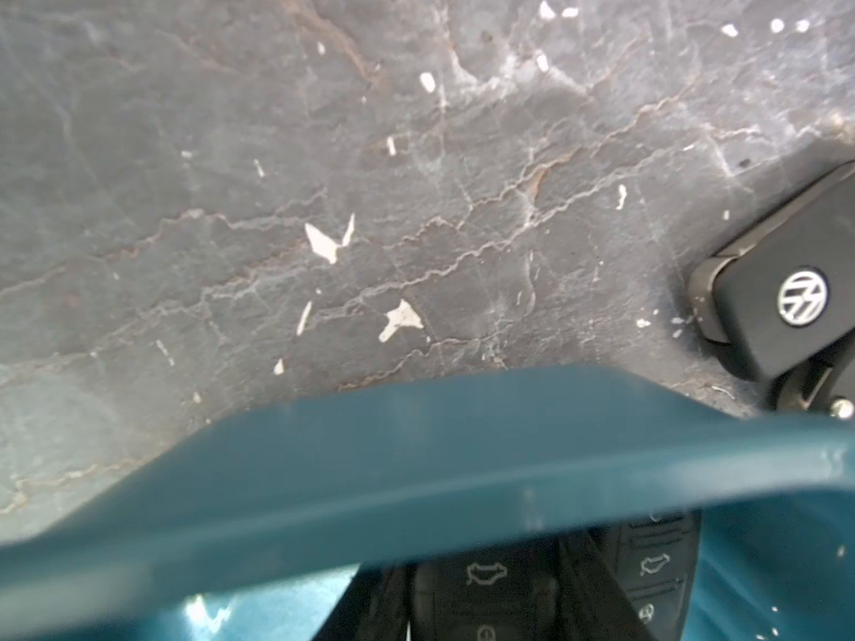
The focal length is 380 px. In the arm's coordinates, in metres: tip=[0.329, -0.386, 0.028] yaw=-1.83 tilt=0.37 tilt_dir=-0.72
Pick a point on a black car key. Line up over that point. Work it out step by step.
Black car key: at (487, 637)
Going straight down, the gripper lands at: (482, 539)
Error right in the picture ≈ -0.003 m
Error up in the picture ≈ -0.003 m
Picture right, in the arm's axes = (cos(yaw), sin(yaw)) = (cos(-1.83), sin(-1.83)) = (-0.256, -0.967)
Picture up, in the arm's axes = (-sin(yaw), cos(yaw)) = (0.967, -0.256)
Move = error right × picture right + error up × picture up = -0.003 × (-0.256, -0.967) + (-0.003) × (0.967, -0.256) = (-0.002, 0.004) m
Target = tip + move = (0.329, -0.386) + (-0.002, 0.004) = (0.327, -0.382) m
Length of the move = √((-0.002)² + 0.004²) = 0.004 m
Already lined up (within 0.02 m)? 0.004 < 0.02, so yes
